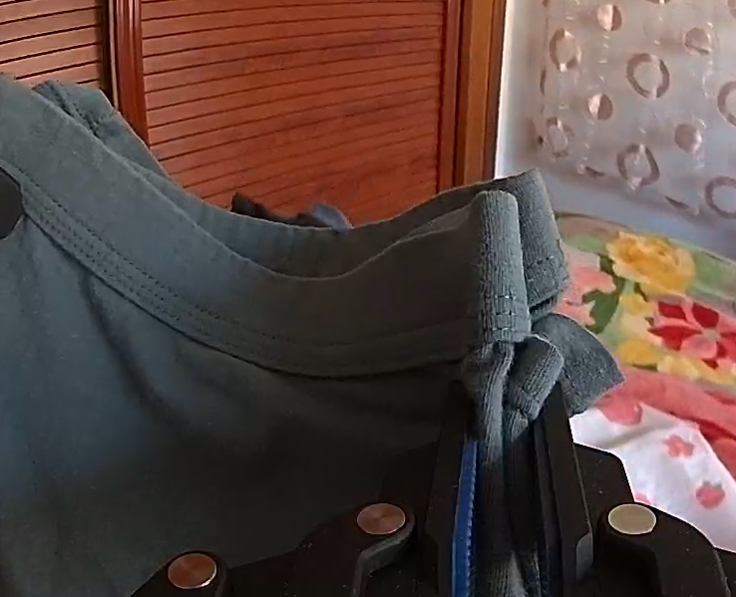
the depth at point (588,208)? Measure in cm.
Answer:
Around 208.8 centimetres.
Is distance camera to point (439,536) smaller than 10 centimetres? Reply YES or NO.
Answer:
YES.
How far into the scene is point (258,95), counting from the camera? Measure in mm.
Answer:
Around 949 millimetres.
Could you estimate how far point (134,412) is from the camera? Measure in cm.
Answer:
Around 17.7 centimetres.
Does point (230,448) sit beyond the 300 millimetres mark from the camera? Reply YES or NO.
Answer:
NO.
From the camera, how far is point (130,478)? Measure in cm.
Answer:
Around 18.0 centimetres.
